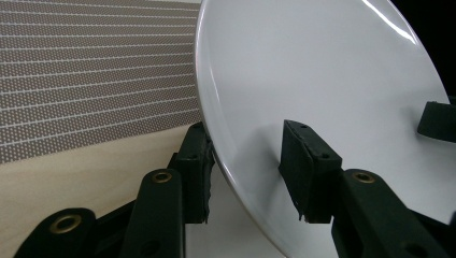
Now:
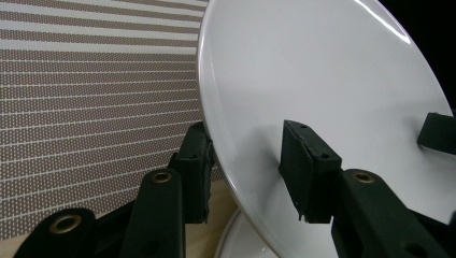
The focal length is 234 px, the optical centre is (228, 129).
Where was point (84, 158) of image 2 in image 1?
[42, 97]
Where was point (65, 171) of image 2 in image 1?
[20, 109]
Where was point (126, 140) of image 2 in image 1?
[90, 81]
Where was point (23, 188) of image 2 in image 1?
out of view
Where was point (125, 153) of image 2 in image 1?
[89, 93]
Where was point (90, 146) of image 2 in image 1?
[49, 86]
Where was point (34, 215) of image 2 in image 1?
out of view
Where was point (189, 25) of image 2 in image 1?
out of view
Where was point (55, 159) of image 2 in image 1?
[8, 97]
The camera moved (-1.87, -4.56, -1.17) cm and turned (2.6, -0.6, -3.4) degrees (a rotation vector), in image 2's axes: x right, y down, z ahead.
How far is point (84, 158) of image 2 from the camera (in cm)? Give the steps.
In image 1: (42, 97)
Lens distortion: small
Corrected for the turn = (42, 97) rotated by (-2.6, 0.6, 3.4) degrees = (49, 97)
Shift in y = 97 - 158 = -61 px
Pixels from centre = 97 - 129 = -32 px
Depth = (focal length × move down - pixels from centre × move ahead) / shift = (234 × (-4.56) - (-32) × (-1.17)) / (-61) = (-1067.04 - 37.44) / (-61) = -1104.48 / (-61) = 18.1 cm
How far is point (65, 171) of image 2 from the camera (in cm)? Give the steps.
In image 1: (20, 109)
Lens distortion: small
Corrected for the turn = (20, 109) rotated by (-2.6, 0.6, 3.4) degrees = (26, 108)
Shift in y = 108 - 171 = -63 px
Pixels from centre = 108 - 129 = -21 px
Depth = (focal length × move down - pixels from centre × move ahead) / shift = (234 × (-4.56) - (-21) × (-1.17)) / (-63) = (-1067.04 - 24.57) / (-63) = -1091.61 / (-63) = 17.3 cm
